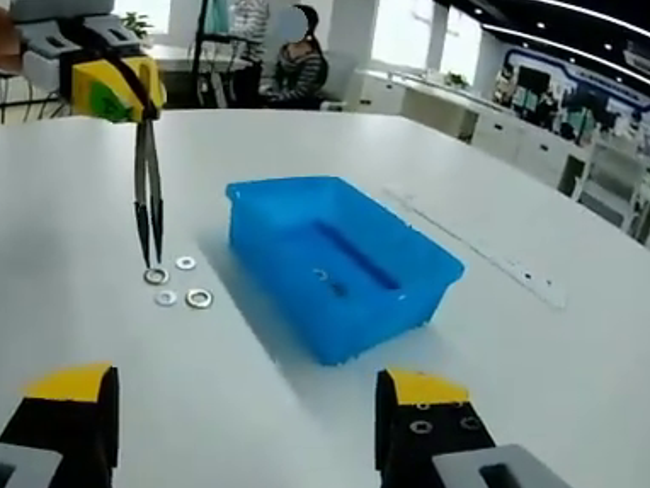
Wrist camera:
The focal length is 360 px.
[request] please estimate depth for the spot at pixel [536, 62]
Reply in plain English.
[reply] 5.151 m, roughly.
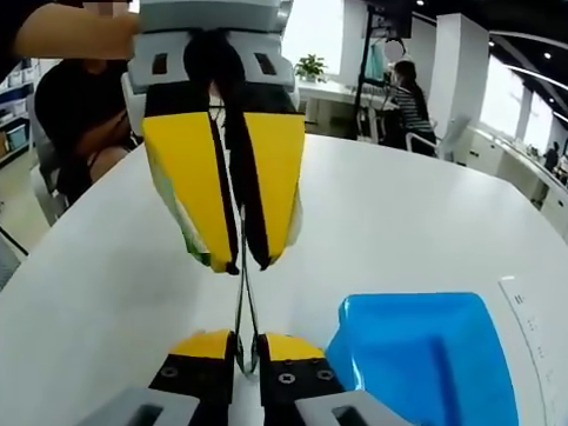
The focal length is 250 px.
[request] please estimate depth for the spot at pixel [65, 205]
Reply in plain English.
[reply] 0.651 m, roughly.
